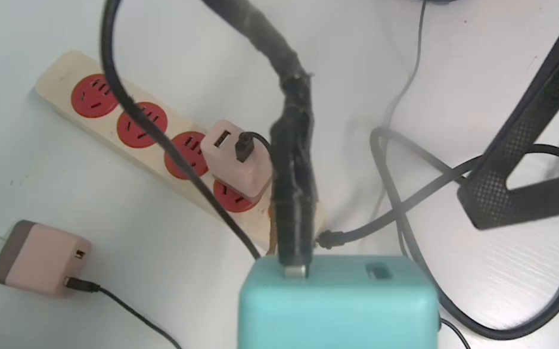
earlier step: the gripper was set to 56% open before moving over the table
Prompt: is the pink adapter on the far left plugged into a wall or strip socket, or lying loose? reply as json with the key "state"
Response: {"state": "lying loose"}

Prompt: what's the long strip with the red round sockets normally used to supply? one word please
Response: electricity

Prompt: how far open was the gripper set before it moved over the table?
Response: 56% open

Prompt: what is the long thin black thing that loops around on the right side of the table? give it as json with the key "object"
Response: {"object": "cable"}

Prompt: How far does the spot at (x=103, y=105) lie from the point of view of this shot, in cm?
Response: Roughly 33.2 cm.

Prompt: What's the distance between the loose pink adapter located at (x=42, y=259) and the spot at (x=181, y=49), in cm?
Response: Around 19.7 cm, point to point.

